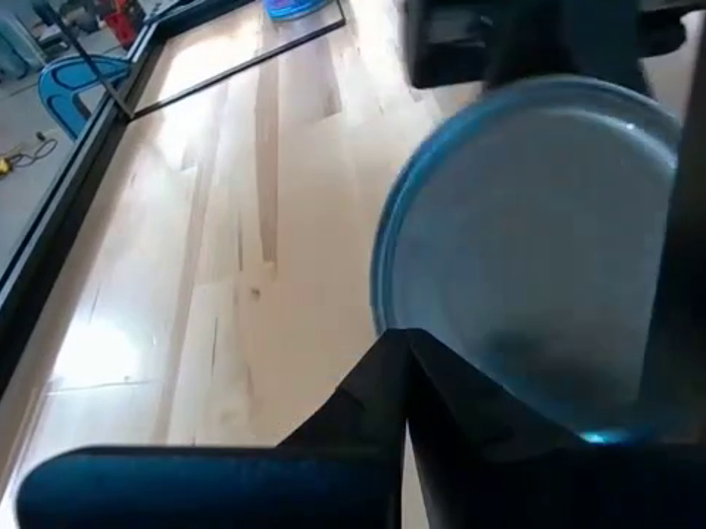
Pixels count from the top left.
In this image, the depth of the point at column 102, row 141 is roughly 14.7 in.
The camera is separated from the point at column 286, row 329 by 7.3 in.
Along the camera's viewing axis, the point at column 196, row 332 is 8.0 in out.
